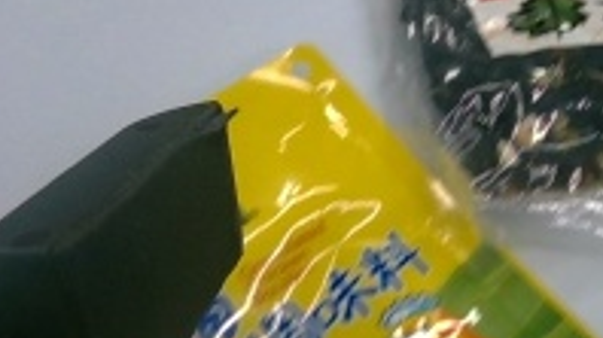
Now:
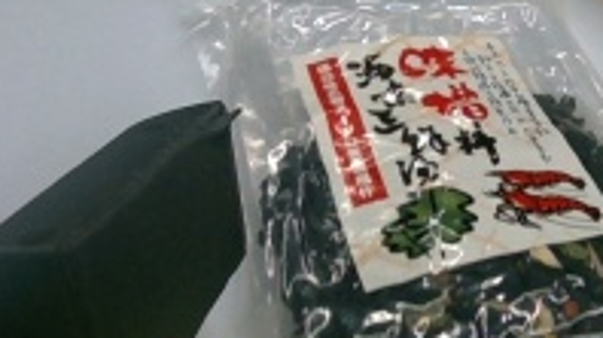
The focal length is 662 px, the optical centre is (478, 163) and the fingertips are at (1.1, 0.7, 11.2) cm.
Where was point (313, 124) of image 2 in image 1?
out of view
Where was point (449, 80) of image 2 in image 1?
out of view
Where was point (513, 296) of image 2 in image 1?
out of view
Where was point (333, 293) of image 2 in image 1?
[464, 55]
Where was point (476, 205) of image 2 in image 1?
[588, 8]
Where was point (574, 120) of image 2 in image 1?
out of view
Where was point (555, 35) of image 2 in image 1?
out of view
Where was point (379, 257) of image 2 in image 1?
[504, 35]
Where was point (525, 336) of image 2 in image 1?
out of view
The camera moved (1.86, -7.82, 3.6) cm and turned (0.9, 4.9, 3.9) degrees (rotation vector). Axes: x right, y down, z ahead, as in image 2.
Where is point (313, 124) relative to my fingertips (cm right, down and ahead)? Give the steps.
Match in image 1: out of view, so can't triangulate
Depth by eye ~ 25.8 cm
Right of the camera = (x - centre x) * depth / focal length = (313 - 478) * 25.8 / 662 = -6.4 cm
Down from the camera = (y - centre y) * depth / focal length = (124 - 163) * 25.8 / 662 = -1.5 cm
Offset = (right, down, depth) - fingertips = (-6.4, -1.5, 25.8) - (1.1, 0.7, 11.2) = (-7.5, -2.2, 14.6) cm
Would the fingertips close on that exact spot? no
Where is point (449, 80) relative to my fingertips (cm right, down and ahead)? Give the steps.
Match in image 1: out of view, so can't triangulate
Depth by eye ~ 28.6 cm
Right of the camera = (x - centre x) * depth / focal length = (449 - 478) * 28.6 / 662 = -1.3 cm
Down from the camera = (y - centre y) * depth / focal length = (80 - 163) * 28.6 / 662 = -3.6 cm
Offset = (right, down, depth) - fingertips = (-1.3, -3.6, 28.6) - (1.1, 0.7, 11.2) = (-2.4, -4.3, 17.4) cm
Would the fingertips close on that exact spot? no
